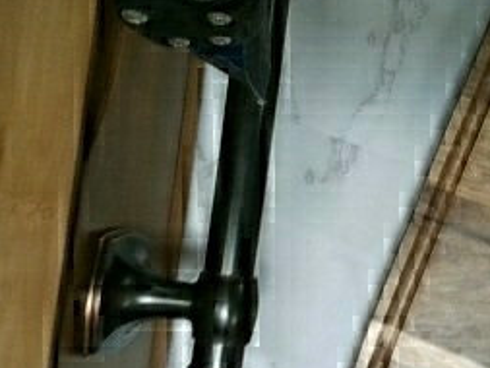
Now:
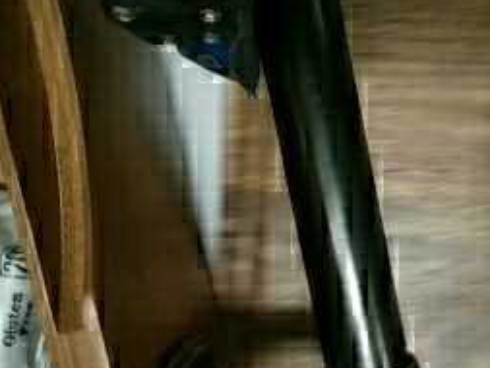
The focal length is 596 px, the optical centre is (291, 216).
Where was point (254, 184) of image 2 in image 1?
[447, 188]
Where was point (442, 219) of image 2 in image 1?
out of view
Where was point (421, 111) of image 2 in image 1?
out of view
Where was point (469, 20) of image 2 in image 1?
out of view
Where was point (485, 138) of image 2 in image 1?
out of view
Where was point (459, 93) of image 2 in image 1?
out of view
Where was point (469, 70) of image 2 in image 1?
out of view
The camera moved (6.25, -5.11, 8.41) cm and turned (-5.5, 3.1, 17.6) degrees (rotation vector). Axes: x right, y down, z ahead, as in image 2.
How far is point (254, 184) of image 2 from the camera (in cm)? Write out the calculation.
Match in image 1: (447, 188)
Lens distortion: small
Without the rotation = (447, 188) rotated by (5.5, -3.1, -17.6) degrees = (391, 91)
Shift in x = 391 - 254 = 137 px
Pixels from centre = 391 - 291 = 100 px
Depth = (focal length · move right - pixels from centre · move ahead) / shift = (596 · 6.25 - 100 · 8.41) / 137 = (3725 - 841) / 137 = 2884 / 137 = 21.1 cm
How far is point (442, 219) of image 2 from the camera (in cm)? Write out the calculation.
Match in image 1: out of view, so can't triangulate
Depth ≈ 20.9 cm
